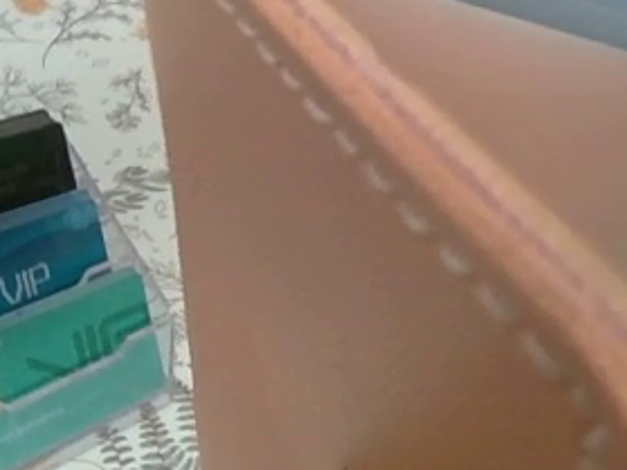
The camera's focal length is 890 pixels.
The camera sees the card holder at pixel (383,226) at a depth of 60 mm.
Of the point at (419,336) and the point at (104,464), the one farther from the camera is the point at (104,464).
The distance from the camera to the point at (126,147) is 498 mm.
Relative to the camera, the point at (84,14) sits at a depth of 551 mm.
